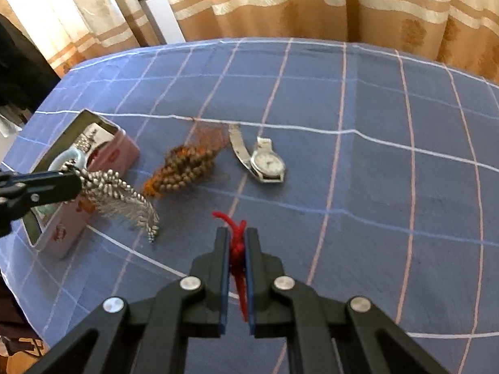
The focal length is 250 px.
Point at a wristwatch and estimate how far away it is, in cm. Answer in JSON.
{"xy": [266, 167], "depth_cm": 24.0}
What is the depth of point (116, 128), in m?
0.298
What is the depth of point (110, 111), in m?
0.400
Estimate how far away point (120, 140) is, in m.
0.285
